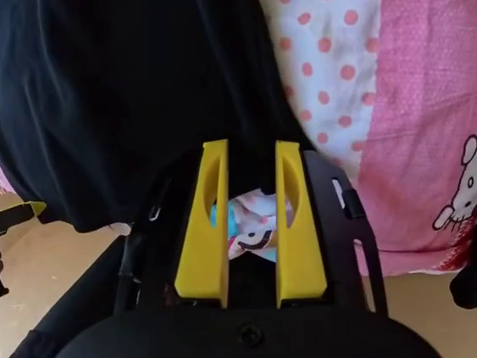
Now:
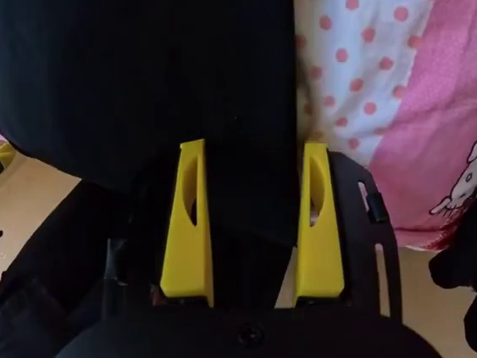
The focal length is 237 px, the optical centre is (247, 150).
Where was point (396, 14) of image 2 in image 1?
[347, 19]
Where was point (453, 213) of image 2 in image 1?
[463, 225]
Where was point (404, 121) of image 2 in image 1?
[381, 129]
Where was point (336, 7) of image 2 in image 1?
[292, 27]
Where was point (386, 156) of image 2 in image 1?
[371, 168]
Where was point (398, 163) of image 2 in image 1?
[384, 175]
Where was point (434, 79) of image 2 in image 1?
[402, 78]
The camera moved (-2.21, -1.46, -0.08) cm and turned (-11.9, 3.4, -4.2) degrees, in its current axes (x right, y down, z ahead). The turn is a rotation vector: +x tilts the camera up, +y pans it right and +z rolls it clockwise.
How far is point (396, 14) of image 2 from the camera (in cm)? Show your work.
Match in image 1: (347, 19)
Lens distortion: too large to triangulate
Estimated depth ≈ 9.1 cm
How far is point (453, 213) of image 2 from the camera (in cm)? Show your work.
Match in image 1: (463, 225)
Lens distortion: too large to triangulate
Estimated depth ≈ 15.0 cm
